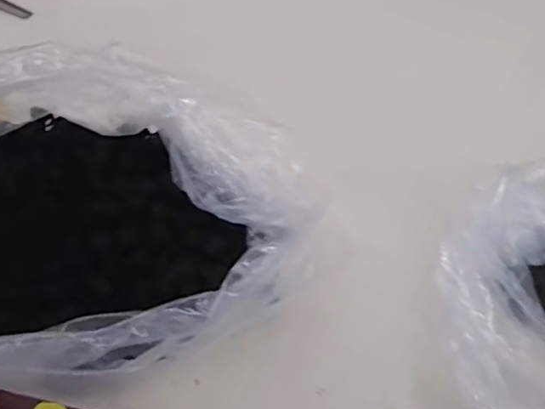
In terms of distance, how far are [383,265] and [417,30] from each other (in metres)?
0.384

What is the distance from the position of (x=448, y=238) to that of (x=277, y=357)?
0.503 feet

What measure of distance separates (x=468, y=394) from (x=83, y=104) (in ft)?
1.141

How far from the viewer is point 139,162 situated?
1.511 feet

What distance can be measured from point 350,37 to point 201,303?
0.483m

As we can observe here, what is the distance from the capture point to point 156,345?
1.068 feet

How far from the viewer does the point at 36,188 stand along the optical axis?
43.1cm

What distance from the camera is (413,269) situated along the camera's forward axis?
0.433m

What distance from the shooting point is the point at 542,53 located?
0.677 m

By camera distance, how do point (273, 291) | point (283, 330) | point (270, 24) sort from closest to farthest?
point (273, 291) → point (283, 330) → point (270, 24)

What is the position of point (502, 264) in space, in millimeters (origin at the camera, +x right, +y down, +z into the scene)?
(159, 41, 427)

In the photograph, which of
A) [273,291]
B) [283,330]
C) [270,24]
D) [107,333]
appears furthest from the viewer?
[270,24]

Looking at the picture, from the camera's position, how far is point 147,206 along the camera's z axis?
43.4 centimetres

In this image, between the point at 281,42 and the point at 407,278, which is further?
the point at 281,42

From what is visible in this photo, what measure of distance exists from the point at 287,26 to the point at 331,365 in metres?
0.437

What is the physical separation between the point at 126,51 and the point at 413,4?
43.0 centimetres

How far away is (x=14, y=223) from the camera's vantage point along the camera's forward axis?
0.412 meters

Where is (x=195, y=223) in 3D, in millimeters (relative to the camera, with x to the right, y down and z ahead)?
(-60, 14, 433)

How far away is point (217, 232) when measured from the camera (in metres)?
0.432

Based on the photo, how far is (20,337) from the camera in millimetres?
317

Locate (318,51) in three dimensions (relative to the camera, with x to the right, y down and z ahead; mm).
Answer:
(53, -187, 699)

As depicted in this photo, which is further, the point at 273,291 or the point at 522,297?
the point at 522,297

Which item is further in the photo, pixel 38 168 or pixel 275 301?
pixel 38 168
